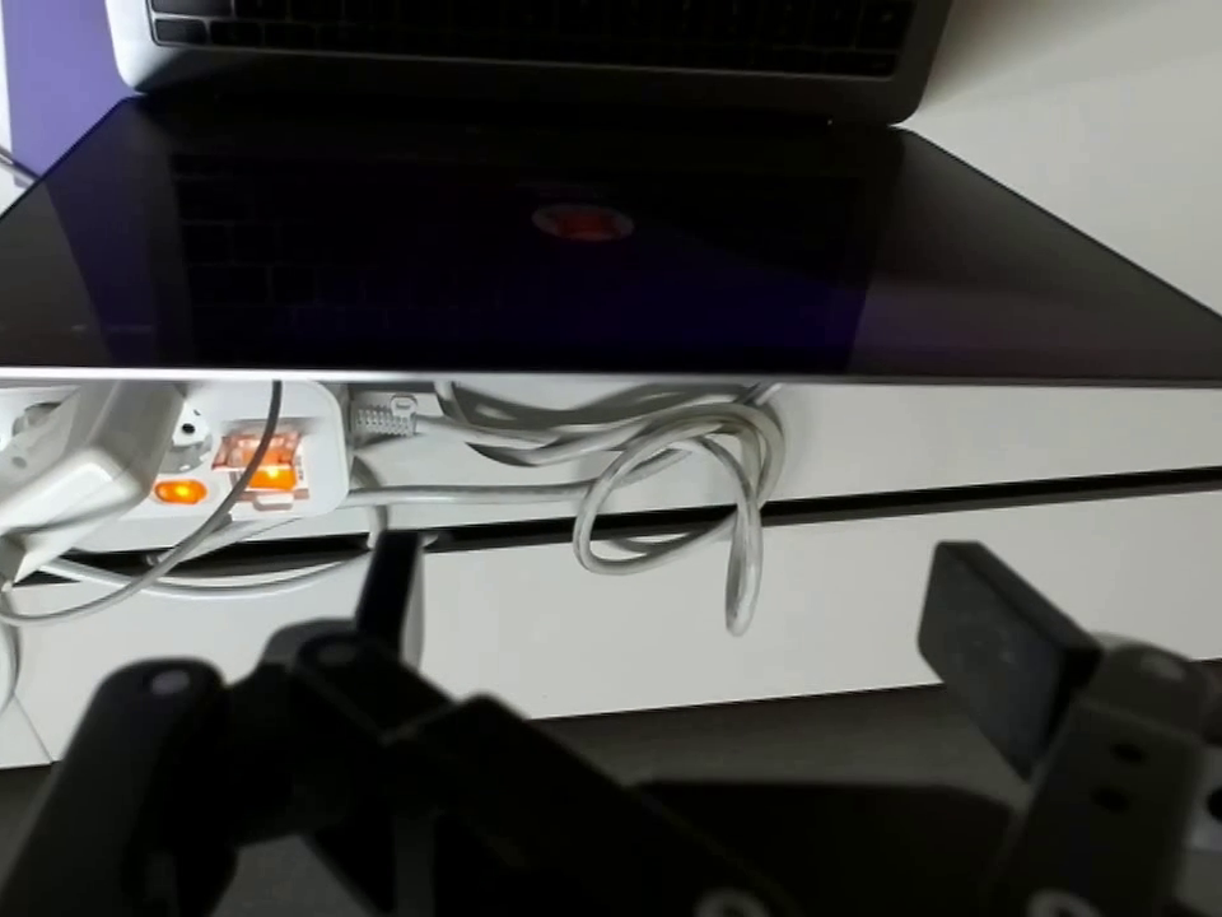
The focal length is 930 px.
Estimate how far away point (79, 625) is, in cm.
51.4
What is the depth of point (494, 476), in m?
0.461
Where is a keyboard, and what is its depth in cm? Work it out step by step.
Location: (779, 40)
Edge pixels: (154, 39), (905, 39)
Apparent size = 905 - 154 = 751 px
Real size ≈ 27.4 cm
Depth = focal length · real size / apparent size = 930 · 27.4 / 751 = 33.9 cm
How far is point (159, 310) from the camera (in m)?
0.196
